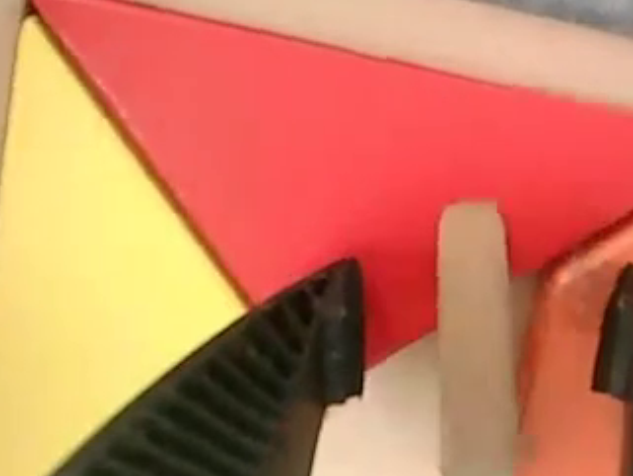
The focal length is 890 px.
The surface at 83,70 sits 4.8 inches from the camera.
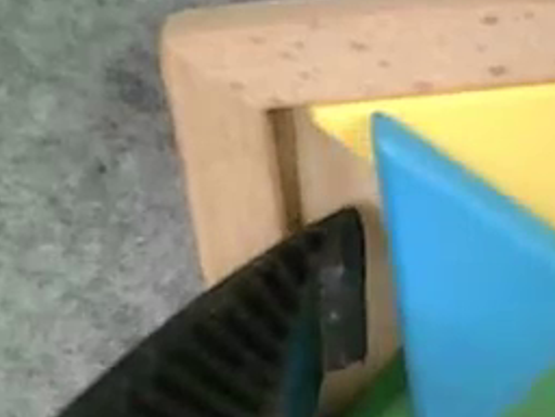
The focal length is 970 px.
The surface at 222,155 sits 4.6 inches from the camera.
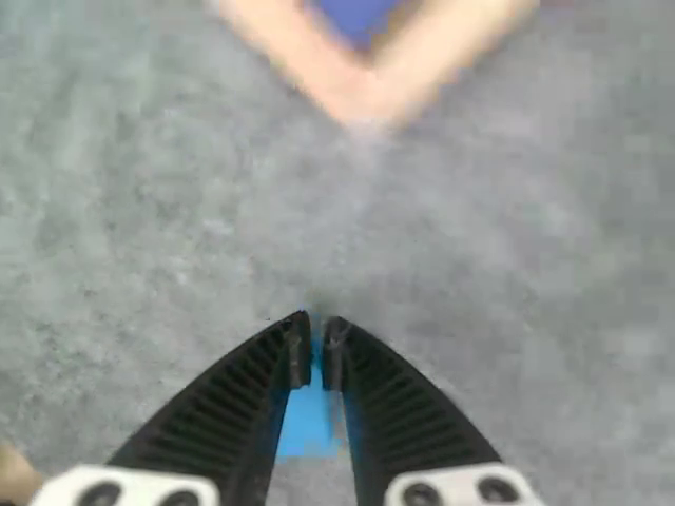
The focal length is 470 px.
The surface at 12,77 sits 3.8 inches from the camera.
